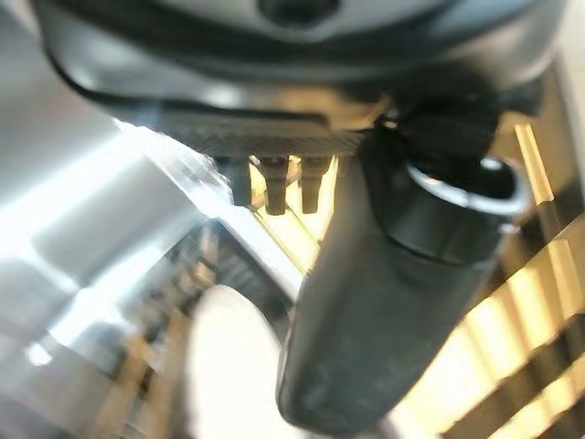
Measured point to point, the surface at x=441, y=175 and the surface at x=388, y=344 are 4.2 centimeters apart.
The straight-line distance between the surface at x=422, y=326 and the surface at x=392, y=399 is 3.0 centimeters.
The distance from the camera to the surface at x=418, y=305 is 6.2 centimeters.
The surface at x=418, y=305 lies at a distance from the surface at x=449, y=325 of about 1.0 centimeters.
